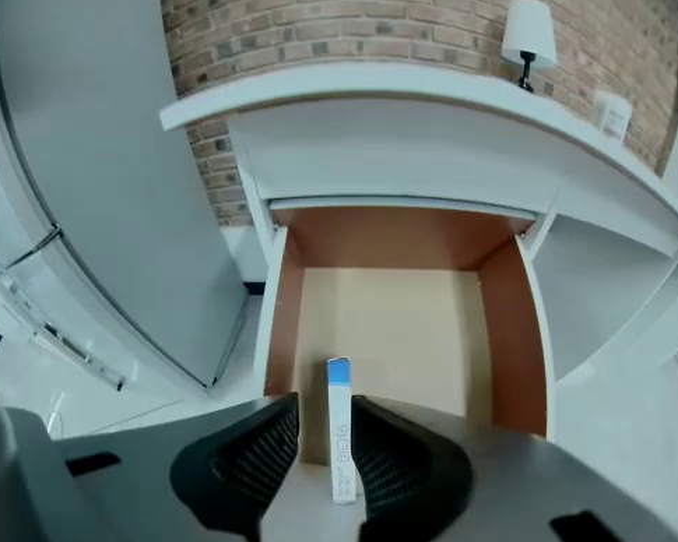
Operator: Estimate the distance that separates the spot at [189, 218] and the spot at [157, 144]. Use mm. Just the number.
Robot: 256
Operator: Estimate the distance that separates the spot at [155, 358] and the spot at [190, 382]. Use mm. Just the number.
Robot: 193
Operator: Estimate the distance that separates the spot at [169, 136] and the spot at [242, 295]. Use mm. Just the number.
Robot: 762
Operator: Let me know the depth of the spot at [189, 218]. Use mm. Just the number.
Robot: 610
